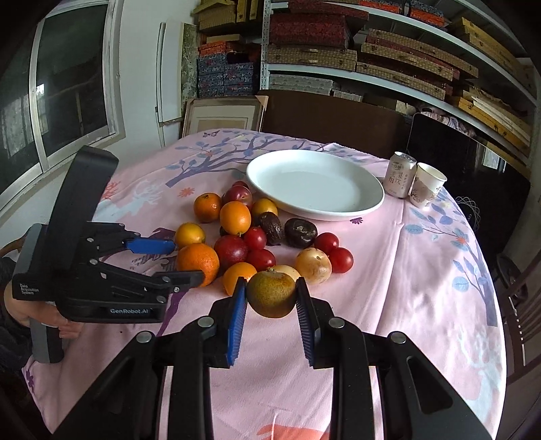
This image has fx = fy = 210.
Which sits in front relative to the camera, the large orange near <197, 259> or the drink can near <400, 179>?
The large orange
At what distance from the camera does the paper cup near <427, 184> appear in cm?
32.5cm
depth of the empty white plate near <314, 184>
Give it in cm.
39.6cm
In this picture, how far from the camera is the small green-brown fruit near <270, 294> in cm?
10.7cm
